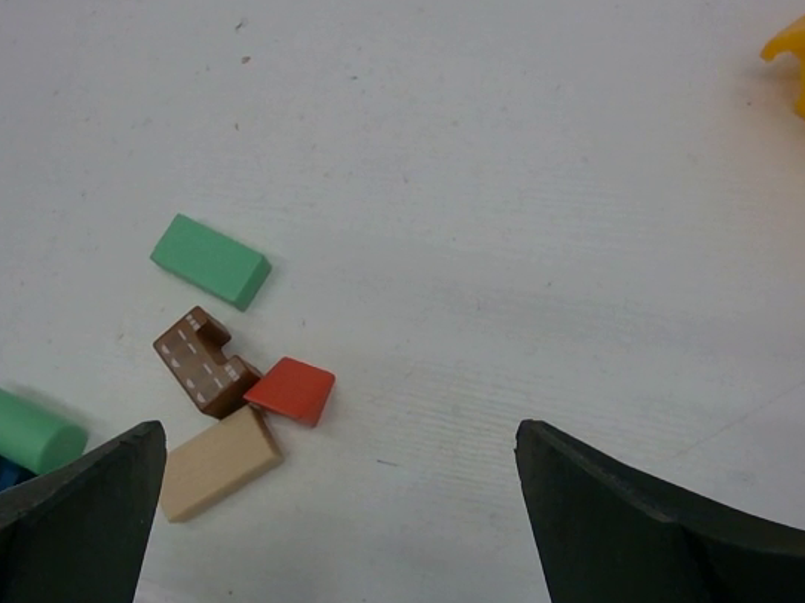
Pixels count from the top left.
Scanning the image right to left, which of the tan block at 236,450 or the green cylinder at 12,425 would the arm reach last? The green cylinder.
Tapping the green cylinder at 12,425 on its left side as the camera sees it: will that move the green cylinder at 12,425 away from the tan block at 236,450? No.
